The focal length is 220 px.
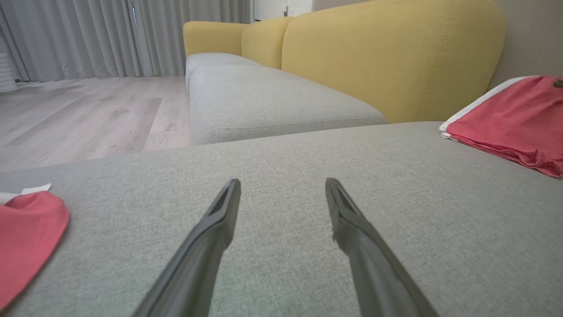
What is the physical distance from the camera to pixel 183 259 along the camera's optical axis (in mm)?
62

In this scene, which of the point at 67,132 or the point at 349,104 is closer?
the point at 349,104

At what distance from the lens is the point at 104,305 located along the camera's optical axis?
4.31 inches

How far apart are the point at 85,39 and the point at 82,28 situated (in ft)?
0.414

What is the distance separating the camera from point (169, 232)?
153 millimetres

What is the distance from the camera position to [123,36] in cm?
264.2

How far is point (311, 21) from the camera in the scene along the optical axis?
1.106 metres

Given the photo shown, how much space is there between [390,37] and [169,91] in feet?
7.127

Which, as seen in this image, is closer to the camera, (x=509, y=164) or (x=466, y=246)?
(x=466, y=246)

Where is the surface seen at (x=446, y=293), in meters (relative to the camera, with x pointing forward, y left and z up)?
(0.125, -0.100, -0.075)

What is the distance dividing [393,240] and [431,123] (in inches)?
17.28

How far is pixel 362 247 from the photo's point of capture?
0.069 meters

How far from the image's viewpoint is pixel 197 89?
82.0 cm

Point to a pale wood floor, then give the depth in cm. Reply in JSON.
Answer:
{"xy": [79, 114], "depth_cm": 148.6}

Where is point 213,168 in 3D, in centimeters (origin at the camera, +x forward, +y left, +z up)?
(23.6, 7.4, 0.0)

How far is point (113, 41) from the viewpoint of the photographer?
103.20 inches

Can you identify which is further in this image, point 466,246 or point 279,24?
point 279,24

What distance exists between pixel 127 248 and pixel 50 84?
11.663 feet
